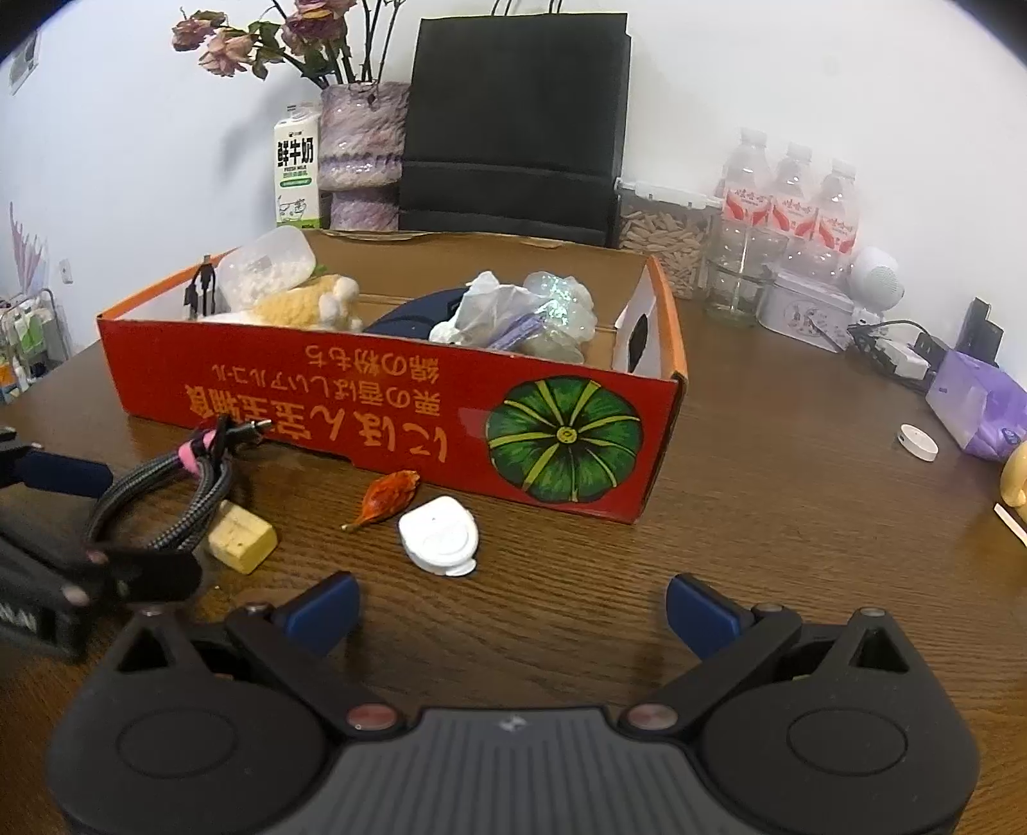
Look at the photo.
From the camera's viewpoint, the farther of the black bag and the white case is the black bag.
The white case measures 3 centimeters across.
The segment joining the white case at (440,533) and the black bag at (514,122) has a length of 48 centimeters.
